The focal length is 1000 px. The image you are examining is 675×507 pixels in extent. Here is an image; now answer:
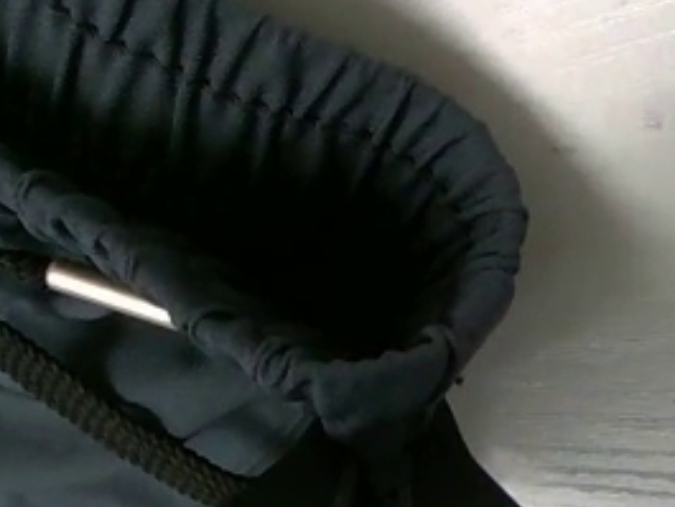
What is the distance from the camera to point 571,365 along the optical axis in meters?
0.125

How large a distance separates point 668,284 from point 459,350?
0.080 ft

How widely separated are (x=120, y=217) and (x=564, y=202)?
0.059 meters

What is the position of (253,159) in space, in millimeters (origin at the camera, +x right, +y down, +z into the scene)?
(-10, -12, 125)

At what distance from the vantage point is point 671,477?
0.127m

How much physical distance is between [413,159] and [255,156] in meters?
0.021

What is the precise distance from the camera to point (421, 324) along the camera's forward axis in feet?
0.389

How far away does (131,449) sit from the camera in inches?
6.86

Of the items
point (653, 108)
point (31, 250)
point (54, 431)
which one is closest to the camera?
point (653, 108)

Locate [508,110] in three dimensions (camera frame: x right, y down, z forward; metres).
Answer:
(0.018, -0.015, 0.106)

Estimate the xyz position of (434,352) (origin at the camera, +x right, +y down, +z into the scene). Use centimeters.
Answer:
(1.1, 1.1, 10.9)

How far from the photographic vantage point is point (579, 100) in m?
0.100

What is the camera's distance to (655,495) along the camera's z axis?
0.131 metres

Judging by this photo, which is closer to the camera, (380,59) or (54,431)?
(380,59)

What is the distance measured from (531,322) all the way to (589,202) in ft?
0.074

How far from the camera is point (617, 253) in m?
0.109

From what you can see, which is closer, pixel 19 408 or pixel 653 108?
pixel 653 108

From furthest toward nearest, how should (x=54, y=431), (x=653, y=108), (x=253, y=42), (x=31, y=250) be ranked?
(x=54, y=431) → (x=31, y=250) → (x=253, y=42) → (x=653, y=108)

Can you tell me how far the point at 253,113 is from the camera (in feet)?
0.397

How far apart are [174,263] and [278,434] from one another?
0.041 m

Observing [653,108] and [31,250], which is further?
[31,250]

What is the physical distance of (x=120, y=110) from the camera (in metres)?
0.131

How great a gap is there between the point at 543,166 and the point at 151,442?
0.092 m
